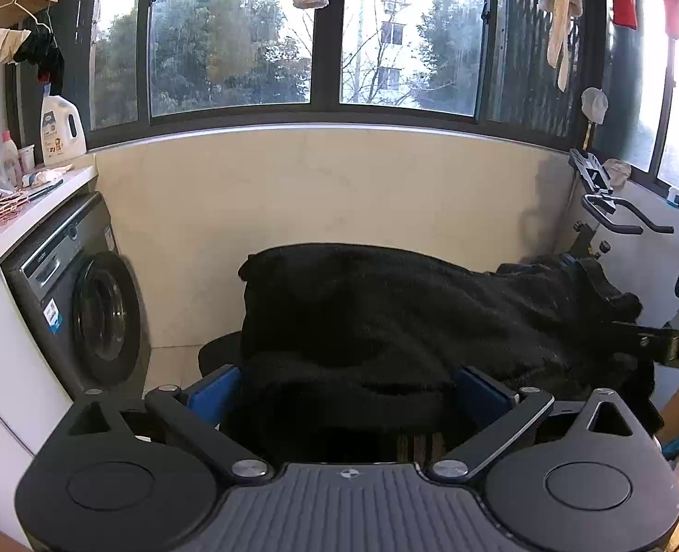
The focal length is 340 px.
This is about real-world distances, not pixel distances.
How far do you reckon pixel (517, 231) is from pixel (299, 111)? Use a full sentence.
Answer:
As the crow flies, pixel (517, 231) to pixel (299, 111) is 1.18 metres.
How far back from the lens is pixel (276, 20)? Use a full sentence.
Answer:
In this image, the depth of pixel (276, 20) is roughly 1.06 metres.
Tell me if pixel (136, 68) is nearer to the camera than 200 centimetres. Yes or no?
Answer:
Yes
